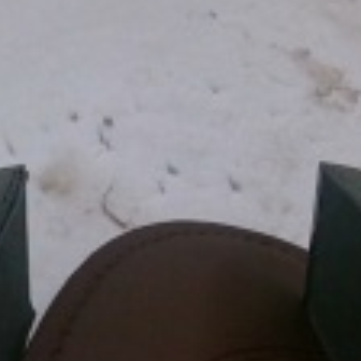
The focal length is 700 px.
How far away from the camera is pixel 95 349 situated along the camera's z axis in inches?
3.56

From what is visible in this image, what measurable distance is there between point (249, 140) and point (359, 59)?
46mm

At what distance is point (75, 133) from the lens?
6.19 inches

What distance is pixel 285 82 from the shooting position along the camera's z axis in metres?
0.181

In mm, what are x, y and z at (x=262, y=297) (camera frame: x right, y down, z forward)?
(13, 19, 112)

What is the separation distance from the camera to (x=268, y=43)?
0.189 meters

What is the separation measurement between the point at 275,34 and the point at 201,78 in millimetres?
29

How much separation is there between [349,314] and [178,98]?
0.092 m

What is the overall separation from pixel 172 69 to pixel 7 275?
103 mm

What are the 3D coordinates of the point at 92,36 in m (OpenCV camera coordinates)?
(-0.023, -0.036, 0.177)

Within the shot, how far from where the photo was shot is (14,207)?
0.283ft

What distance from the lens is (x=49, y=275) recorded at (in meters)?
0.120

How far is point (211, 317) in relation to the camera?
10.2 centimetres

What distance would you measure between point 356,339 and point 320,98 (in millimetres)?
103

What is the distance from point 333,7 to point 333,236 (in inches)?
4.90

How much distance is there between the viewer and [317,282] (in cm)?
10.1

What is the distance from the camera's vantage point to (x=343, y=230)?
0.301 feet

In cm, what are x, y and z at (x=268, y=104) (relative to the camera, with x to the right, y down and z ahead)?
(2.1, -1.8, 17.5)
